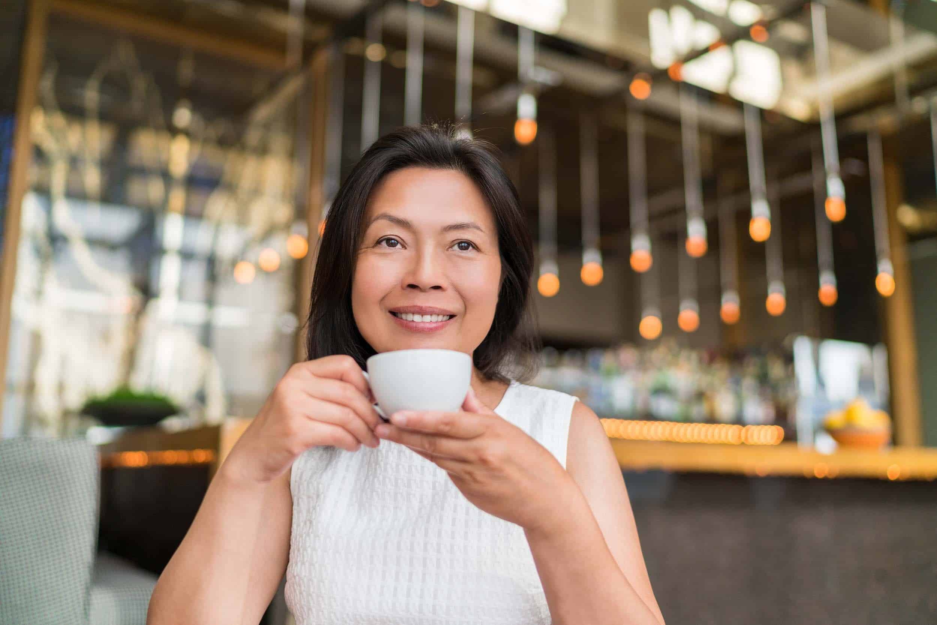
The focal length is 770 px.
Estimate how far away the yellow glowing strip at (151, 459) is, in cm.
221.5
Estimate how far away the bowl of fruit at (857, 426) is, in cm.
307.6
